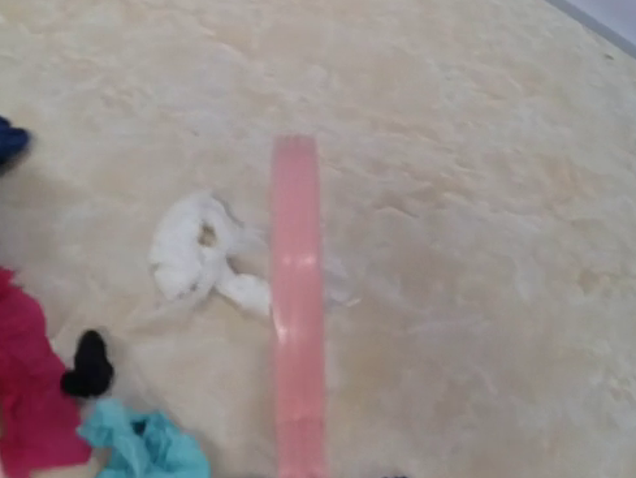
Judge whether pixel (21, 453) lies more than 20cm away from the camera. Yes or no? Yes
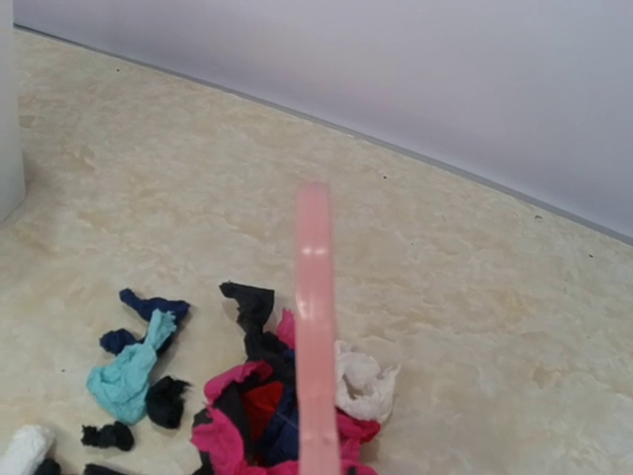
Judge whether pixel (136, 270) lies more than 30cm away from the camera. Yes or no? Yes
